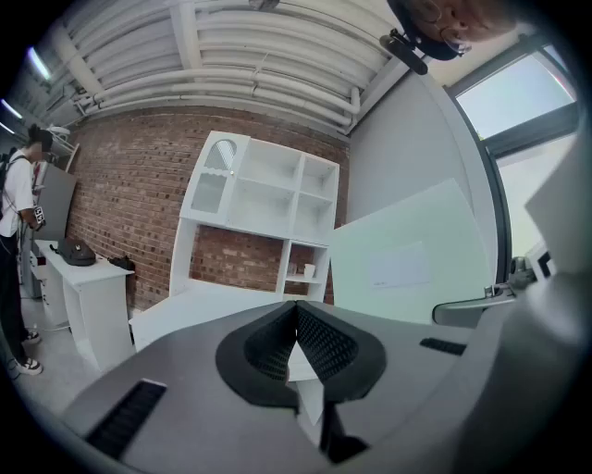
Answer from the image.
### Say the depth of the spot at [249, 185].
92.9 cm

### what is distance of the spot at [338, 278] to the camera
24.4 cm

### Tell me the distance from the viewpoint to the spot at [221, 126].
110.6 cm

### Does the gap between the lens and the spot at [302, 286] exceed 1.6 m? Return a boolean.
false

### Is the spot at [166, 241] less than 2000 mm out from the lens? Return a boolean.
true

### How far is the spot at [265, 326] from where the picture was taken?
7.1 cm

